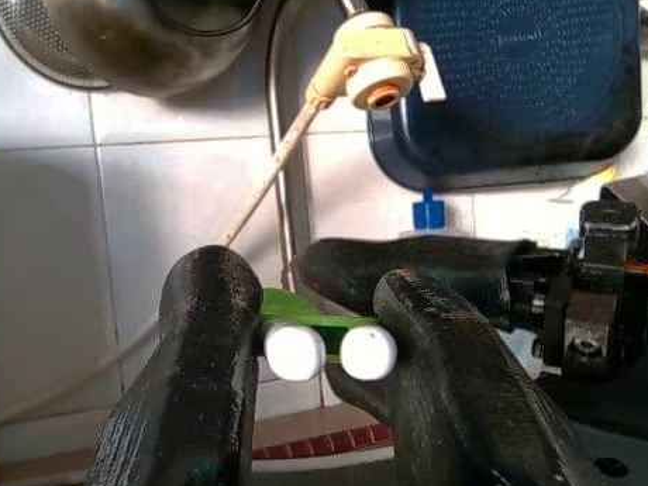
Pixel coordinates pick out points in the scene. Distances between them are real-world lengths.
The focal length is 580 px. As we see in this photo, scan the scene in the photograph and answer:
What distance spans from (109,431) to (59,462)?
1.591 feet

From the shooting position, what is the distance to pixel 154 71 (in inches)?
16.91

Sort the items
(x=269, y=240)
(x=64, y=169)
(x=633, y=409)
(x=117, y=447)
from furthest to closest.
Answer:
(x=269, y=240) → (x=64, y=169) → (x=633, y=409) → (x=117, y=447)

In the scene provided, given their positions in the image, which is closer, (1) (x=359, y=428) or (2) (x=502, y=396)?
(2) (x=502, y=396)

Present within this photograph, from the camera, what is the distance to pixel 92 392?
19.42 inches

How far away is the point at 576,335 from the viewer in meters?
0.133

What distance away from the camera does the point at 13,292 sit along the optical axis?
0.470 metres

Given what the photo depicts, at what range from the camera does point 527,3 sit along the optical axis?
1.883ft

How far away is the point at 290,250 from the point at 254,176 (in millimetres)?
80

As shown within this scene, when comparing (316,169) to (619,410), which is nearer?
(619,410)

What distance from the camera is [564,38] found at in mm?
584

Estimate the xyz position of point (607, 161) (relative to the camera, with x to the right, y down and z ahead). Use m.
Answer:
(0.288, -0.083, 0.604)

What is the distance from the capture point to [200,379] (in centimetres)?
6.4

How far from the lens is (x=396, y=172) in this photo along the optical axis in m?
0.591

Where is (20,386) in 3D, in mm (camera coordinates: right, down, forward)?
(-264, 125, 470)

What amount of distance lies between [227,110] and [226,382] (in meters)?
0.502

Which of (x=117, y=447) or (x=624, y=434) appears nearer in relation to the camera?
(x=117, y=447)

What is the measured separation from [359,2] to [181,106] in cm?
21.0

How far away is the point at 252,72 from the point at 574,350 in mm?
469

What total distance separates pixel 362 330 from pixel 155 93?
419 mm

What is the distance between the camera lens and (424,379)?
0.076m

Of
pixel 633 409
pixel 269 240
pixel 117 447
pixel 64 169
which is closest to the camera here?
pixel 117 447

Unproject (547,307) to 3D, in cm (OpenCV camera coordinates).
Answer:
(5.4, 1.6, 14.2)
